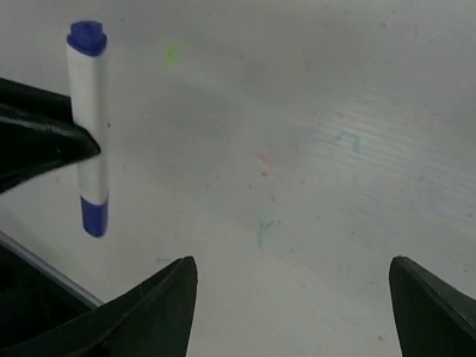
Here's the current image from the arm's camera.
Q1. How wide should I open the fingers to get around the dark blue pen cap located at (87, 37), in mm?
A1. 12mm

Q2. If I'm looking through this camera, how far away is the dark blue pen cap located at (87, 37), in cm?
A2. 15.2cm

